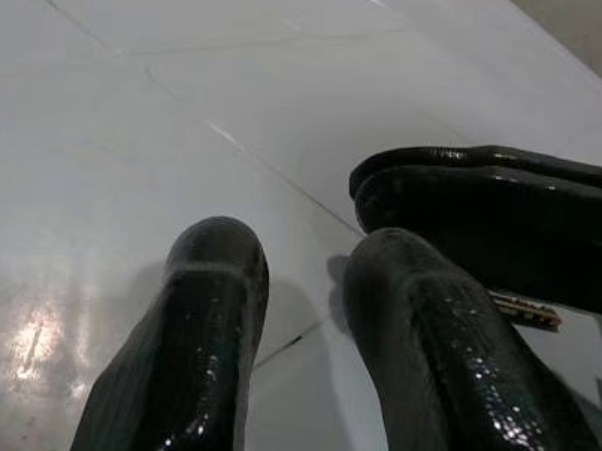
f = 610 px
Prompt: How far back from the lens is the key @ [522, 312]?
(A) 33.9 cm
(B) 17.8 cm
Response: B

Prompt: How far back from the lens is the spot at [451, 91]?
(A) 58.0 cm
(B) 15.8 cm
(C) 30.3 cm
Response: C

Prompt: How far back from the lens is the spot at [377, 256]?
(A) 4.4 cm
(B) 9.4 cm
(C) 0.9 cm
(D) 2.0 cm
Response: B

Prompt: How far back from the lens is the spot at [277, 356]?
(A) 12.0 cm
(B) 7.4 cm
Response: A

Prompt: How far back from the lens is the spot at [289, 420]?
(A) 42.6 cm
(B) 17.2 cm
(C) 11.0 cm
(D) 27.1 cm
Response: C

